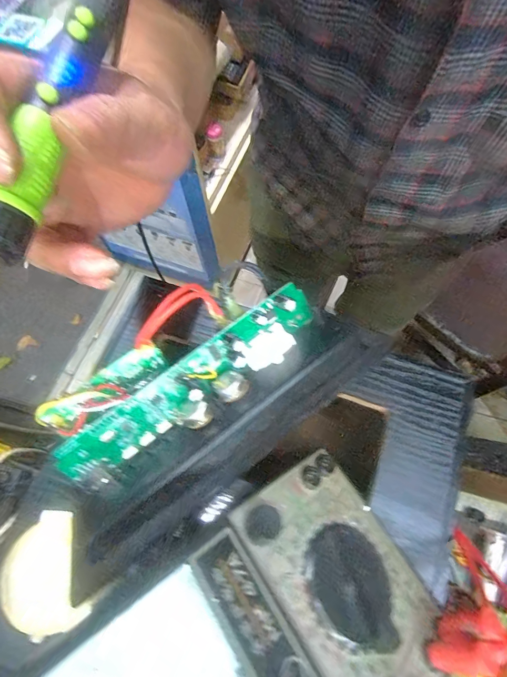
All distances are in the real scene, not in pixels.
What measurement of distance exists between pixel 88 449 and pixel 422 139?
0.30 metres

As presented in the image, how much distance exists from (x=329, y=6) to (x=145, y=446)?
11.34 inches

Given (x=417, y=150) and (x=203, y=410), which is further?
(x=417, y=150)

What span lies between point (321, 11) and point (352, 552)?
318mm

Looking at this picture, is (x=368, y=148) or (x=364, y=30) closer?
(x=364, y=30)

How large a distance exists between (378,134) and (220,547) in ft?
0.95

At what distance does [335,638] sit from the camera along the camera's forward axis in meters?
0.14

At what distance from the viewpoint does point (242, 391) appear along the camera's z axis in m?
0.18

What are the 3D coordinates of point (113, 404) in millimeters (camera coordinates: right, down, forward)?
(-70, 33, 177)

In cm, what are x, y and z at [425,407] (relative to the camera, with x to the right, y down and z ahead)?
(11.6, 4.6, 23.7)

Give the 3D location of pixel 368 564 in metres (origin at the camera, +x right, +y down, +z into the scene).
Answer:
(0.054, 0.107, 0.167)

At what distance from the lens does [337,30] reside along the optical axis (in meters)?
0.23

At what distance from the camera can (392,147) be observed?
0.27m

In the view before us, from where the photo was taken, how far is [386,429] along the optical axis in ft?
0.77

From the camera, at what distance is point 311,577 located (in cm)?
15.2

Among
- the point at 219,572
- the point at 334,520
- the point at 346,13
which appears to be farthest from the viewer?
the point at 346,13

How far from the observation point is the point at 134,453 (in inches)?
7.16

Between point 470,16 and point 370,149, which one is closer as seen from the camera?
point 470,16

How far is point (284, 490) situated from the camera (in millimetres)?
171

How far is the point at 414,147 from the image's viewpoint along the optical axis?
265 millimetres

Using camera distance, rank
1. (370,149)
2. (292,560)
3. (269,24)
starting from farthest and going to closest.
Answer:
1. (370,149)
2. (269,24)
3. (292,560)

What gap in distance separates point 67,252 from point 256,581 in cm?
15.4

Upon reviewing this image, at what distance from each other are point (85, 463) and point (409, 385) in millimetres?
207
